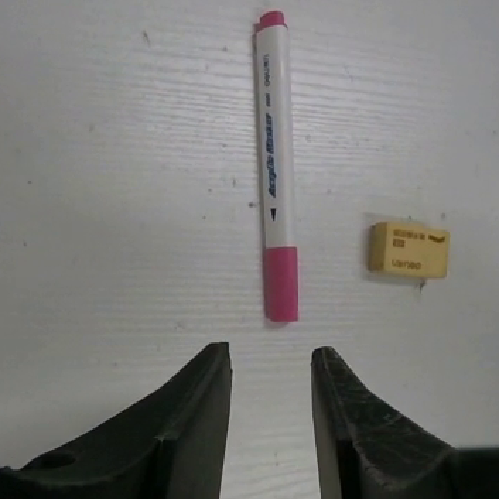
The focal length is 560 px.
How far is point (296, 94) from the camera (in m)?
0.228
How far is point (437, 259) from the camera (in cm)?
24.1
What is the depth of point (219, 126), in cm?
21.6
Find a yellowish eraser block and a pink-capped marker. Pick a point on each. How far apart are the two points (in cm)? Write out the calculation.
Yellowish eraser block: pixel (404, 249), depth ≈ 23.5 cm
Pink-capped marker: pixel (273, 41), depth ≈ 21.5 cm
Gap in the image plane ≈ 9.7 cm
Depth gap = 23.5 - 21.5 = 2.0 cm
Straight-line distance = √(gap in the image plane² + depth gap²) = √(9.7² + 2.0²) = 9.9 cm
